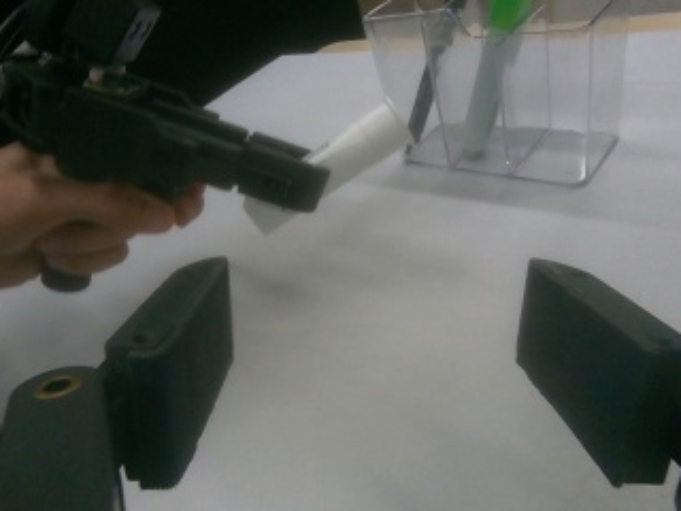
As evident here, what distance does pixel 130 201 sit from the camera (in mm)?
211

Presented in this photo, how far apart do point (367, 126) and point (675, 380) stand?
0.176m

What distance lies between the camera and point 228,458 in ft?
0.638

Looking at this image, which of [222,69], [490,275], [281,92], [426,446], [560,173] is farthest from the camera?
[222,69]

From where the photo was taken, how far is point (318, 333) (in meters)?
0.235

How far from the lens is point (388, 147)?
225mm

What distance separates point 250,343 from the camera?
24.3 cm

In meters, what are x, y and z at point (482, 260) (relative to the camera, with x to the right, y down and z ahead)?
(0.072, 0.003, 0.237)

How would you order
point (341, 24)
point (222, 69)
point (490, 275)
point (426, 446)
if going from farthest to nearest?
point (341, 24), point (222, 69), point (490, 275), point (426, 446)

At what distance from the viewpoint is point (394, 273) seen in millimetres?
250

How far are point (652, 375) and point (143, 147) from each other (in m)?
0.178

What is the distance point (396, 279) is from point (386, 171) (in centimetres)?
11.4

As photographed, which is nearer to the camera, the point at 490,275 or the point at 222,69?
the point at 490,275

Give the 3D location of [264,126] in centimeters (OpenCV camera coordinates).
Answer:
(-7.7, -13.1, 46.9)

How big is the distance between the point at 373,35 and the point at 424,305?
0.164 meters

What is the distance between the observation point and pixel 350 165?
0.729 feet

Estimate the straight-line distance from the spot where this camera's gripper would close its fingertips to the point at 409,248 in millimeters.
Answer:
153

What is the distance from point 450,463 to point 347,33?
151.4 centimetres

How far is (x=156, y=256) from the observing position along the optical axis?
342 millimetres

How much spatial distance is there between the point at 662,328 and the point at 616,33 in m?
0.214

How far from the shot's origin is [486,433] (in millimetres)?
171

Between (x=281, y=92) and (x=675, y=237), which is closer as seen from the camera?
(x=675, y=237)

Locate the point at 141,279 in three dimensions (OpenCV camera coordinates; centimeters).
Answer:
(-14.0, 1.7, 32.3)

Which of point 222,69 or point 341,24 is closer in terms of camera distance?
point 222,69

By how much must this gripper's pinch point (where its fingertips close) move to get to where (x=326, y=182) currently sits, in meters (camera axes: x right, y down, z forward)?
(-0.014, -0.041, 0.107)

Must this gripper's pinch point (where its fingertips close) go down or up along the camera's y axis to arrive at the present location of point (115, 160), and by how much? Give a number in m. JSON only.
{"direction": "up", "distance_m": 0.044}

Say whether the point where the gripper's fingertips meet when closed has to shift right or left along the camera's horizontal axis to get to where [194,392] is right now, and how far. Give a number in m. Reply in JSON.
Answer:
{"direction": "left", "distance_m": 0.031}
